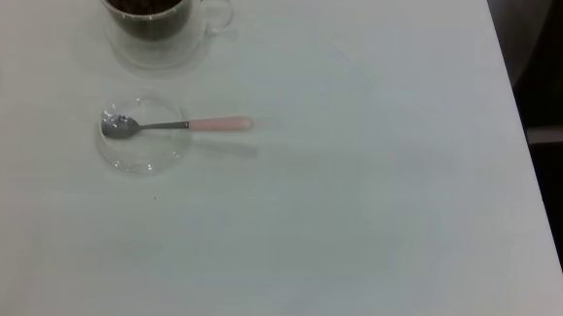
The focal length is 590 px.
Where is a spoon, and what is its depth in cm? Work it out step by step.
Pixel: (118, 126)
Edge pixels: (101, 126), (250, 126)
Apparent span = 250 - 101 = 149 px
Actual span ≈ 13.9 cm
Depth = focal length × actual span / apparent span = 590 × 13.9 / 149 = 55.0 cm
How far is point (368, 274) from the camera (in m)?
0.490
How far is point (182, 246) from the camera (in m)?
0.503
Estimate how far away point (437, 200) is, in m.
0.522
